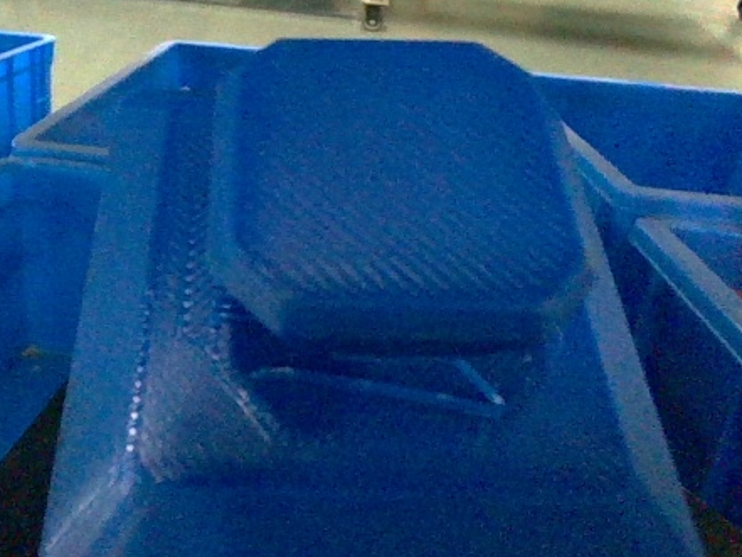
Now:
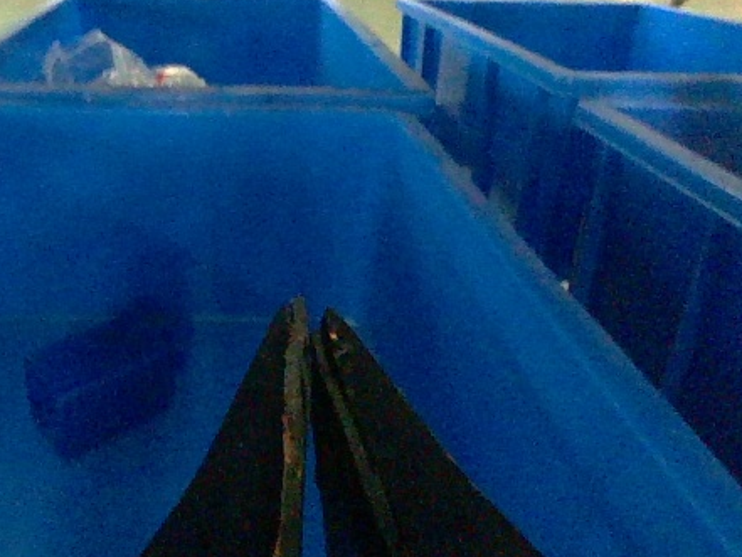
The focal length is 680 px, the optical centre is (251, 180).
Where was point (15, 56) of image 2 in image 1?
[109, 111]
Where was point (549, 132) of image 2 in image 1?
[610, 240]
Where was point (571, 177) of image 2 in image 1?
[627, 291]
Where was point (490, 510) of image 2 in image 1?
on the gripper
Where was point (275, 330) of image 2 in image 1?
on the gripper
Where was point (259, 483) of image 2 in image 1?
on the gripper
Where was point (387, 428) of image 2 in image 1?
on the gripper
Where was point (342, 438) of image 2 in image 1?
on the gripper
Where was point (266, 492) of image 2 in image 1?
on the gripper
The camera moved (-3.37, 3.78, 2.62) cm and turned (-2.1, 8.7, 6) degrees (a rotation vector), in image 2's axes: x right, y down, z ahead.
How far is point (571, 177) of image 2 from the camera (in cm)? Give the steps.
Same point in image 1: (627, 291)
Lens distortion: small
Corrected for the turn = (627, 291) rotated by (2.1, -8.7, -6) degrees = (508, 227)
Disparity in x = 508 - 571 = -63 px
Pixels from centre = 508 - 251 = 257 px
Depth = (focal length * move right - pixels from centre * move ahead) / disparity = (680 * (-3.37) - 257 * 2.62) / (-63) = (-2291.6 - 673.34) / (-63) = -2964.94 / (-63) = 47.1 cm
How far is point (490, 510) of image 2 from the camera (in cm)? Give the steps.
Same point in image 1: it moves with the camera, so can't triangulate
Depth ≈ 6.5 cm
